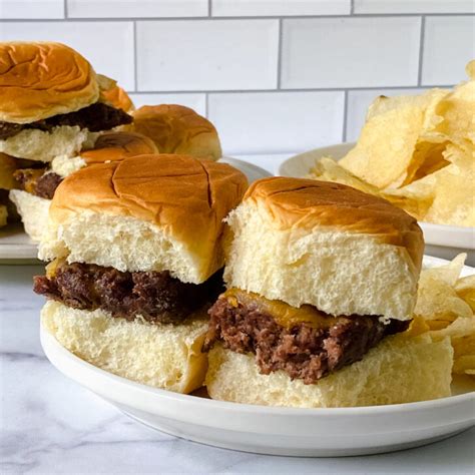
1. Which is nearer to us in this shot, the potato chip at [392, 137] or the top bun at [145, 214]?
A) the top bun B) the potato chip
A)
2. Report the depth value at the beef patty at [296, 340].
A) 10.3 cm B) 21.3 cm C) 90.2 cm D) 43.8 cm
D)
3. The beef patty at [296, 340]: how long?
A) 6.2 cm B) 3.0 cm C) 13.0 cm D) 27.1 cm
A)
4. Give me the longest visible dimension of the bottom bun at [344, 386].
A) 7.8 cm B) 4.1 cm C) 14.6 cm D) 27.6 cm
A)
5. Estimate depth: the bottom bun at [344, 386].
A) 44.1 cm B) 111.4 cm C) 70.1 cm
A)
